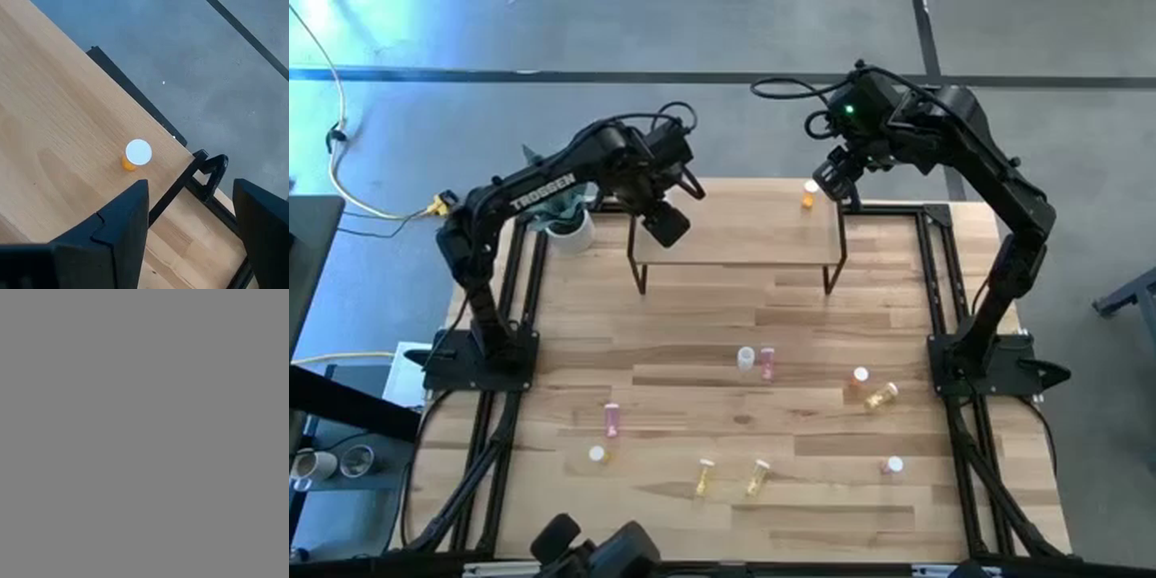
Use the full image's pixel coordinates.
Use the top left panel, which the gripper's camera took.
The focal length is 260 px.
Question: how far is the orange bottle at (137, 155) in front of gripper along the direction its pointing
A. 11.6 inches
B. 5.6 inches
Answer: B. 5.6 inches

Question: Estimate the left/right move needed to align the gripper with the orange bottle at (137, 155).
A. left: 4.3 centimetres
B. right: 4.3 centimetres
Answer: A. left: 4.3 centimetres

